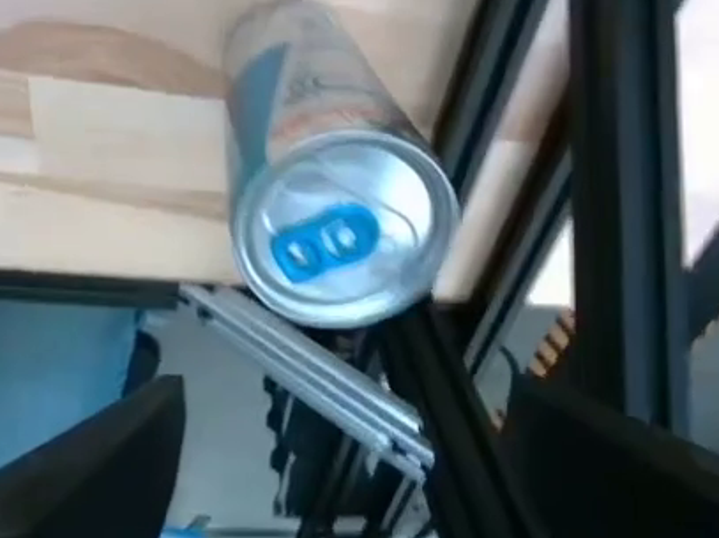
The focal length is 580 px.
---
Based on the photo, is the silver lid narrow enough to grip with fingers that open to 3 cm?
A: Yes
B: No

B

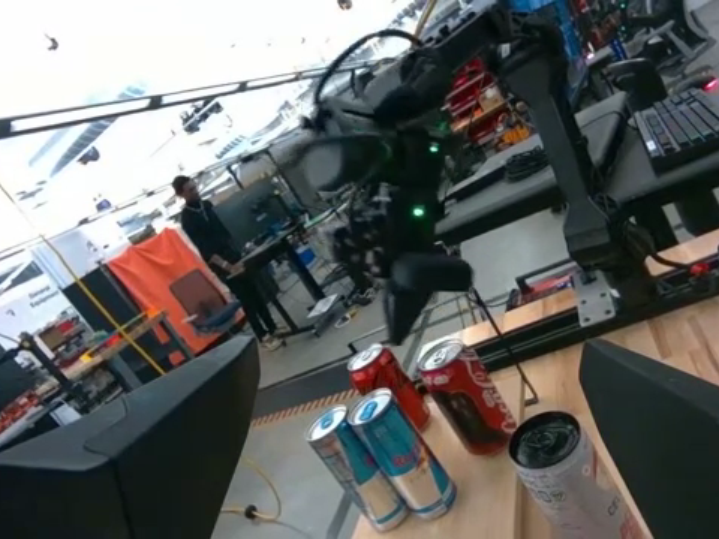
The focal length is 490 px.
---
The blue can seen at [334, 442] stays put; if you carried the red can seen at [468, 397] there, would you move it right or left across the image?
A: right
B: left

B

